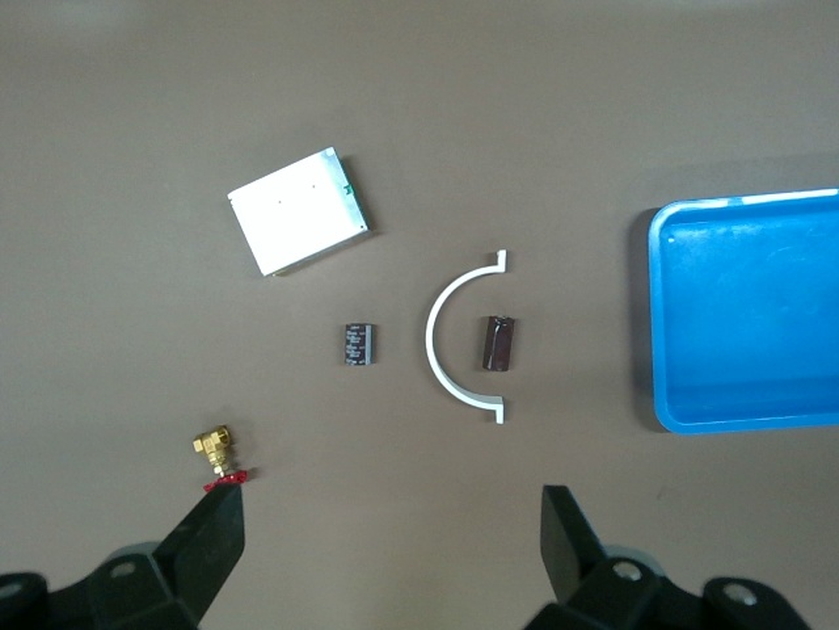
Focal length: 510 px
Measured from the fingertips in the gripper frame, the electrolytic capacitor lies 91 mm right, 1 mm up and 419 mm forward.
